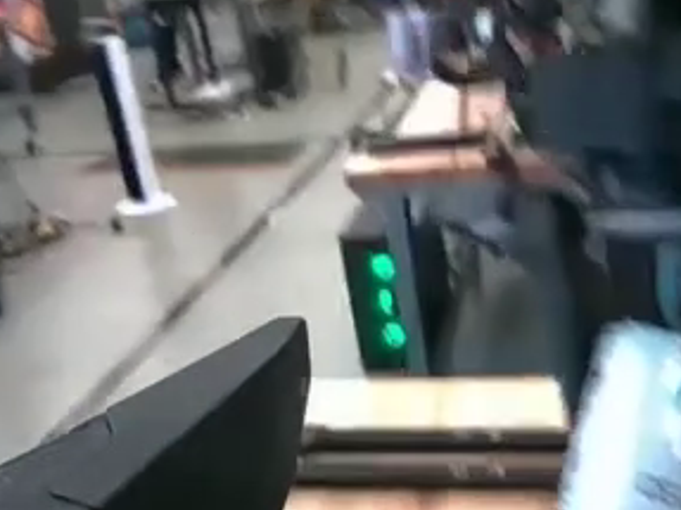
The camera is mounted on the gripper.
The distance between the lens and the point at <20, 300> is 369cm.
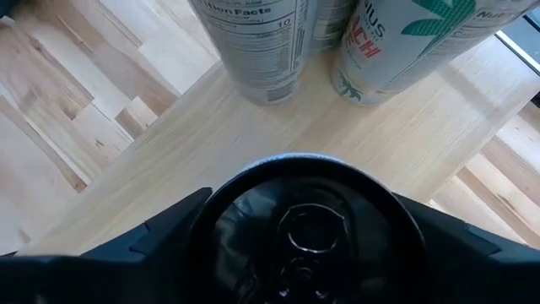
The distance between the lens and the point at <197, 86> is 22cm.
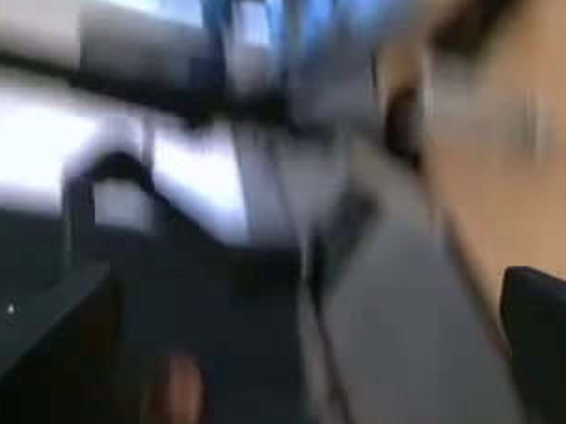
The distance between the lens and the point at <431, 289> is 68cm.
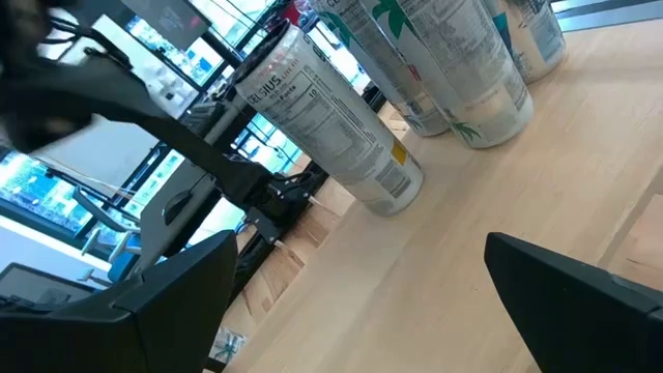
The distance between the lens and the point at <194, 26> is 99cm.
